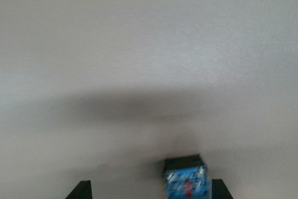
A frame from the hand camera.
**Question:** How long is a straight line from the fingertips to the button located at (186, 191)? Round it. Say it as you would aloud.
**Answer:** Three centimetres

